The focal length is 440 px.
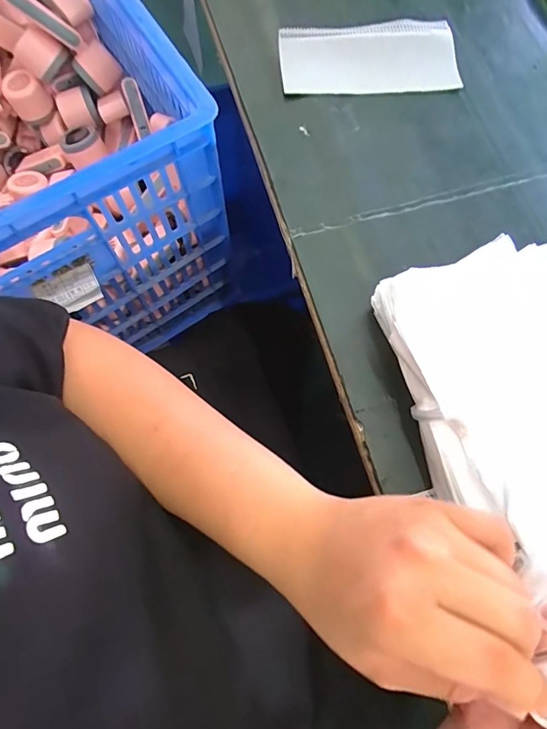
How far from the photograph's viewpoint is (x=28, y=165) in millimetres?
699

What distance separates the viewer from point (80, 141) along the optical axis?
0.658 metres

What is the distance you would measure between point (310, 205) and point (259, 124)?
11.1 cm

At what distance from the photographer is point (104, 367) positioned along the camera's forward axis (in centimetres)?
32.7

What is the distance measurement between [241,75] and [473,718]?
0.581 meters

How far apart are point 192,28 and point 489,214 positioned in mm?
511

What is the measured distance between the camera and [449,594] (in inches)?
7.62

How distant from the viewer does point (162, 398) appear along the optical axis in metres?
0.321

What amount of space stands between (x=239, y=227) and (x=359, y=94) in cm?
69.2

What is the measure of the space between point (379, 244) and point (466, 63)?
0.848 ft

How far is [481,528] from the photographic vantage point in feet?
0.768

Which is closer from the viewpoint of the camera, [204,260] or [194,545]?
[194,545]

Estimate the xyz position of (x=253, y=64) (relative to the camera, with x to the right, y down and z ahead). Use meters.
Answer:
(-0.022, -0.332, 0.484)

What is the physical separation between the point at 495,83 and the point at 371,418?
0.408 metres

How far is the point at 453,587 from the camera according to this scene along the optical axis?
19.5 centimetres

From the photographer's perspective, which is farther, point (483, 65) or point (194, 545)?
point (483, 65)

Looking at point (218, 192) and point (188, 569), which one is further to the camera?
point (218, 192)

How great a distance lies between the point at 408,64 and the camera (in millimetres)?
479

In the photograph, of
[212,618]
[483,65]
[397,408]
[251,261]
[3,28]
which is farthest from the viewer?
[251,261]

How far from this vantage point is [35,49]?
627 mm

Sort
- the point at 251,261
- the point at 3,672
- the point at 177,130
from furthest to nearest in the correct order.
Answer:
the point at 251,261
the point at 177,130
the point at 3,672

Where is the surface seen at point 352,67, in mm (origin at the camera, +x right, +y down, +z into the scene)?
(86, -326, 479)

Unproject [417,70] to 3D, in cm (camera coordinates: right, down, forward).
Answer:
(15.8, -32.2, 47.9)
